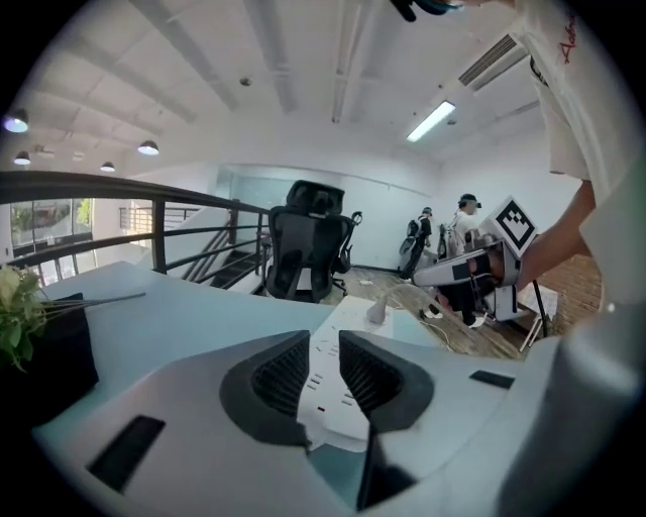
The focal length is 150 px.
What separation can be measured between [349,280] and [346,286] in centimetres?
34.1

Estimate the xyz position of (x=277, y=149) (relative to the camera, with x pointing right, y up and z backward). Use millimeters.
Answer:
(-1120, 2482, -3037)

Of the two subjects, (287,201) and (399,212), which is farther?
(399,212)

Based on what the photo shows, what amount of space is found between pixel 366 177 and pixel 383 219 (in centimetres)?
109.2

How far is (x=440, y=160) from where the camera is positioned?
311.4cm

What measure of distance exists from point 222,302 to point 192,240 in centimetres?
284.3

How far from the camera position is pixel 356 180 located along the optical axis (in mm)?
3333

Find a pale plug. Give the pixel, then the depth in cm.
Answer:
(377, 313), 20.1 cm

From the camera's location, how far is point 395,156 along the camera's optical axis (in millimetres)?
3141

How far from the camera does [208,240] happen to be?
101.73 inches

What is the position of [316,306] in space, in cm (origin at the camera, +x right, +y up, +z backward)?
(-1.7, -9.6, -28.3)

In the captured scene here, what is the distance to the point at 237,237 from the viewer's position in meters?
3.99

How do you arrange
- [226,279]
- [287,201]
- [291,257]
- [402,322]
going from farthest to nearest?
[226,279]
[291,257]
[287,201]
[402,322]

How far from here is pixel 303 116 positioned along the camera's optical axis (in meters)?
2.84

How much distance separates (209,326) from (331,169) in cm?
369.8

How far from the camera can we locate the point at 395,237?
3675mm

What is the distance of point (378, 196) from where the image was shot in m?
3.43

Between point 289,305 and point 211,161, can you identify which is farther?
point 211,161

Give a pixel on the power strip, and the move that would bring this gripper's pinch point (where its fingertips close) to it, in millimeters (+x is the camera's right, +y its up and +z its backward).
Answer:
(325, 376), offset (-8, -53, -4)
